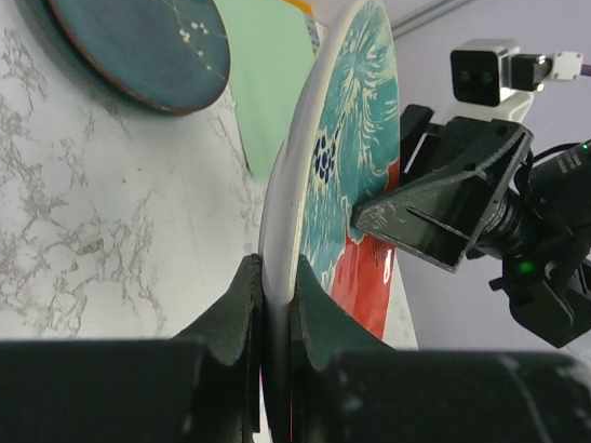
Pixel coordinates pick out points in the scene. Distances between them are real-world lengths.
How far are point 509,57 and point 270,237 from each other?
0.829 ft

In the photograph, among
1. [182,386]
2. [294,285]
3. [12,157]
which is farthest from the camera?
[12,157]

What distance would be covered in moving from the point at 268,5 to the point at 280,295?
2.155 feet

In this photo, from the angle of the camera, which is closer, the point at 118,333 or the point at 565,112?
the point at 118,333

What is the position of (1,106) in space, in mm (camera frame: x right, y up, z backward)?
(-223, 87, -309)

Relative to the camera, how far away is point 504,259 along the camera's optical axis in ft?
1.159

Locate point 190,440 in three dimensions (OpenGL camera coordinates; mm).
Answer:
(-8, -17, -33)

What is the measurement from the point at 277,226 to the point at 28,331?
270 mm

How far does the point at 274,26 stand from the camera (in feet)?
2.142

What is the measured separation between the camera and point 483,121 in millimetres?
286

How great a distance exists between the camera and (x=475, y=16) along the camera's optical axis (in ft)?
2.648

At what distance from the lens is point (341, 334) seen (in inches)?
3.16

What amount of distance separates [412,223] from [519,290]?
0.147 meters

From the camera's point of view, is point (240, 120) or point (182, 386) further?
point (240, 120)

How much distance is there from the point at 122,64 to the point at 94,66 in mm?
48

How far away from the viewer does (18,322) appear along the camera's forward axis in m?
0.288

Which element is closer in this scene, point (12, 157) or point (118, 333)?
point (12, 157)

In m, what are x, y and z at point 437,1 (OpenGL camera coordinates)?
(0.279, 0.434, -0.825)

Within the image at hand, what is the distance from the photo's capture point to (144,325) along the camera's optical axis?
36.7cm

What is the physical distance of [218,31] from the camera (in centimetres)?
48.0

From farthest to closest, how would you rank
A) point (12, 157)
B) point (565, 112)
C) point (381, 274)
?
point (565, 112)
point (12, 157)
point (381, 274)

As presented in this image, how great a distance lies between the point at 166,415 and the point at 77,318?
336 mm

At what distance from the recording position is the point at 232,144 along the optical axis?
521 mm
